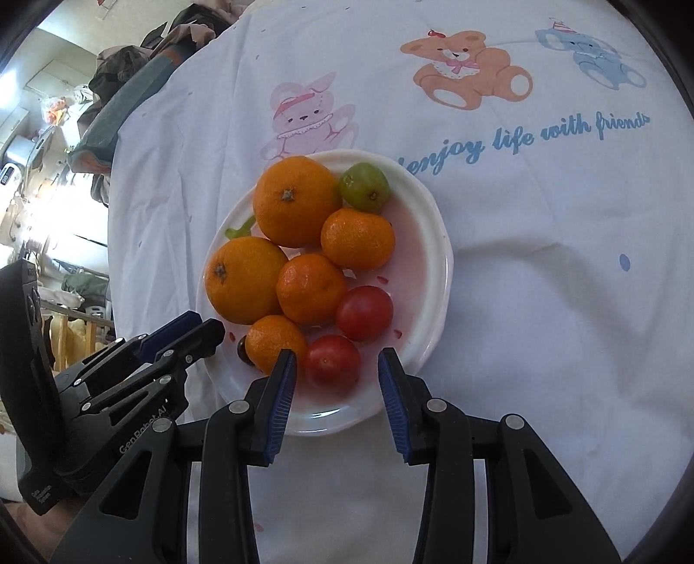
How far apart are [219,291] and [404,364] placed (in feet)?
0.392

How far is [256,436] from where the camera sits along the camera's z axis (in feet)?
0.217

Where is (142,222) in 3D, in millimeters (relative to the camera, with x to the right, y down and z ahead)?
(-299, -101, 322)

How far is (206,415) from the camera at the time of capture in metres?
0.188

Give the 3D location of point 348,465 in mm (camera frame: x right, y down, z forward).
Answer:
(7, 108, 138)

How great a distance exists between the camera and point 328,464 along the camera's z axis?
0.473ft

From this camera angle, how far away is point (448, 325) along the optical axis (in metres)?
0.131

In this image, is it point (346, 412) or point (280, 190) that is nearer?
point (346, 412)

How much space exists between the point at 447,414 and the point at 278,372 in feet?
0.207

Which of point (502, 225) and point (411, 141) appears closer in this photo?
point (502, 225)

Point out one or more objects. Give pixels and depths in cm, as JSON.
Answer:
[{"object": "white plate", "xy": [436, 278], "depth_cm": 12.6}, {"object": "red tomato", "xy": [332, 360], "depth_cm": 12.9}]

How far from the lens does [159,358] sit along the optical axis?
0.128m

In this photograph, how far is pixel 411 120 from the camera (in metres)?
0.166

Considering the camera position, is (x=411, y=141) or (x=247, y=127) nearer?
(x=411, y=141)

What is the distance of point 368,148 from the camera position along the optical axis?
18.2 centimetres

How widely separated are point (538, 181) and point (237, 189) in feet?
0.835

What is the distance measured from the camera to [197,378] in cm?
20.0

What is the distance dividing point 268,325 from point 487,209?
0.468 feet
